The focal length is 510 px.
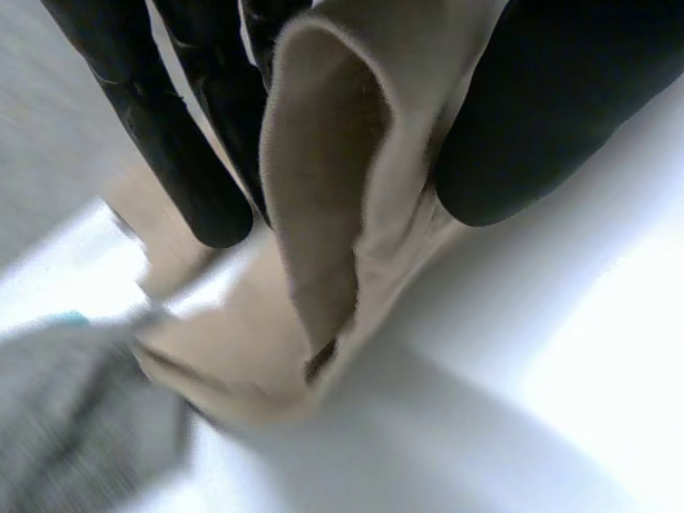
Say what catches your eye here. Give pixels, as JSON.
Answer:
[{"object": "worktop", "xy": [582, 379]}, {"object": "grey garment", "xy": [40, 432]}, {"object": "beige cloth", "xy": [325, 185]}]

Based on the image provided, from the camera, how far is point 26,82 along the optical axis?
0.529 metres

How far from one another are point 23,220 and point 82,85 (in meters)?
0.163

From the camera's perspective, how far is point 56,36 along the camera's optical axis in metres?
0.534

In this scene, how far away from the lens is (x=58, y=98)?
1.807ft

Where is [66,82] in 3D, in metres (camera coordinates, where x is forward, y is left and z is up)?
(0.550, 0.301, 0.191)

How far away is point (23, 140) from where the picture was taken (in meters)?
0.541

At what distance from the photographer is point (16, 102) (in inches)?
20.80

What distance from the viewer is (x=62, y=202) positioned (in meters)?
0.581

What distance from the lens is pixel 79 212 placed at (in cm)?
59.4

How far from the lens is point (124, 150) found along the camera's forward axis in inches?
23.83

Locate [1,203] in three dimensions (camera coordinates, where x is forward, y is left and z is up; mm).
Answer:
(545, 365, 57)
